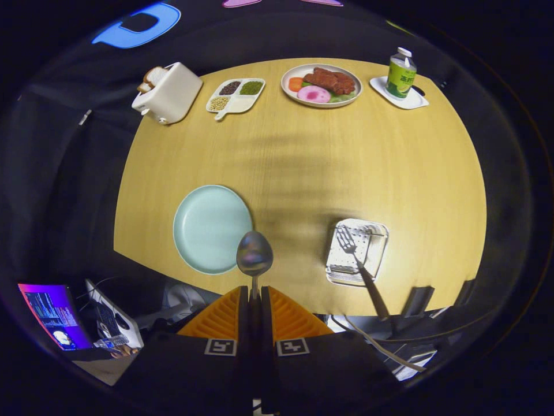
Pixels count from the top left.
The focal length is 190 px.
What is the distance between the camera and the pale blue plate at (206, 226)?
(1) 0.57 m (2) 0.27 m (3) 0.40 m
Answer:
3
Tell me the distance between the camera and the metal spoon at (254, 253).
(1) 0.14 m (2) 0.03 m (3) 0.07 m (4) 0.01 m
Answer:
1
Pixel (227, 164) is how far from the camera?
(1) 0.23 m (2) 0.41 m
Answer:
2
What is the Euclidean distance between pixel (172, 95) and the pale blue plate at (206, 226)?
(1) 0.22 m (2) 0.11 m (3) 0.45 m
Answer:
3
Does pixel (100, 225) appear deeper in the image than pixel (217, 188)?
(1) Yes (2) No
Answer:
1
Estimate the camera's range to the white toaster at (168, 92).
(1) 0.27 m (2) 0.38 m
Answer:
2
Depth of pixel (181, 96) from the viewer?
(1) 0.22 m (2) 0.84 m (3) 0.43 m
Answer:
3
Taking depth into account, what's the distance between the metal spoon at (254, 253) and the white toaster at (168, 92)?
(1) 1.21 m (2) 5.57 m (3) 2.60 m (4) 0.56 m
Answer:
4
